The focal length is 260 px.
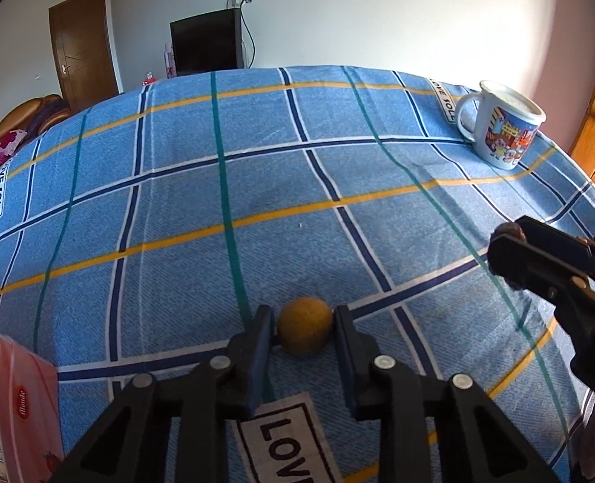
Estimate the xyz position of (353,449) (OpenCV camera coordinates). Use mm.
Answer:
(24, 90, 84)

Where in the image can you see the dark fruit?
[510,229]

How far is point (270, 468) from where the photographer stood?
7.8 centimetres

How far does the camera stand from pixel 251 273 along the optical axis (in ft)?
0.474

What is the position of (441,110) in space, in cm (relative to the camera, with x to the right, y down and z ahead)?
(19.7, -18.2, 28.6)

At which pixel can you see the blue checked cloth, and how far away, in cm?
[268,170], 20.7 cm

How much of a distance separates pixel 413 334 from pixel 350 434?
61mm

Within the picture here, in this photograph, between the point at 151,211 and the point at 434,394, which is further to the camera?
the point at 151,211

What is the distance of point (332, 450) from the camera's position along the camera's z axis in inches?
3.33

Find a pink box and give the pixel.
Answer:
[26,425]

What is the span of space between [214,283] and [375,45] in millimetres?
1185

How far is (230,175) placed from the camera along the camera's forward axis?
0.200 metres

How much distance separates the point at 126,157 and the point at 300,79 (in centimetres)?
19.6

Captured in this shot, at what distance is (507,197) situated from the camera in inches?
8.31

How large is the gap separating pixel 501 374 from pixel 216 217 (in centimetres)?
20.5

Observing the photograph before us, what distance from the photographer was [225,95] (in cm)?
22.8

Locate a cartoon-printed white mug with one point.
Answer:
(505, 125)

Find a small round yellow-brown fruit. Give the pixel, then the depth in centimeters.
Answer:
[305, 325], 10.5 centimeters

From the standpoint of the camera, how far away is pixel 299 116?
0.238 m

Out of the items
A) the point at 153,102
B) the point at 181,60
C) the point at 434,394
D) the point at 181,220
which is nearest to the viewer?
the point at 434,394

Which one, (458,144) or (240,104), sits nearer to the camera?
(240,104)

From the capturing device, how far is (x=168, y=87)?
0.219m
